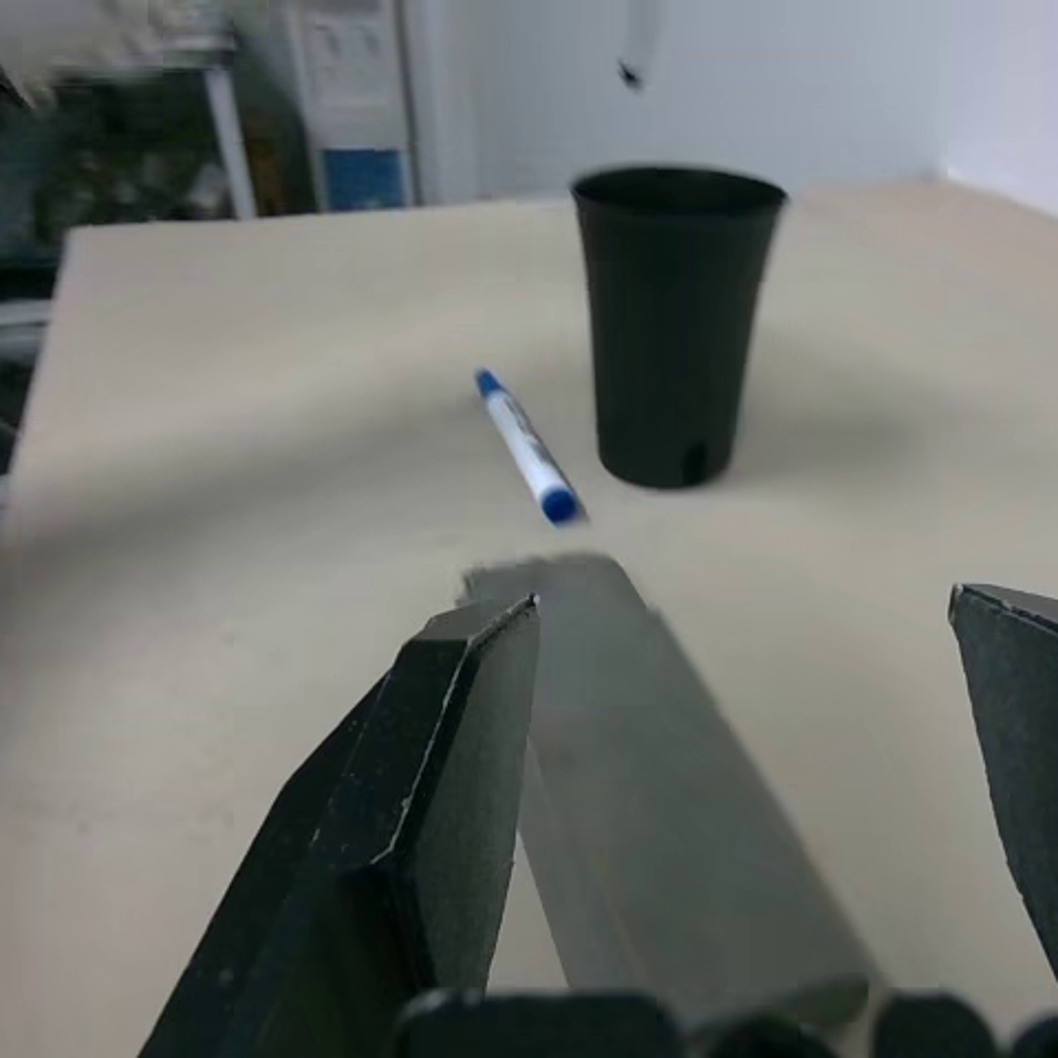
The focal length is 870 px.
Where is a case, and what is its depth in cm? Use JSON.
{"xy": [664, 801], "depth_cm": 19.9}
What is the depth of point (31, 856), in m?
0.206
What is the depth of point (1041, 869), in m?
0.080
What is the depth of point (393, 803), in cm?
6.4
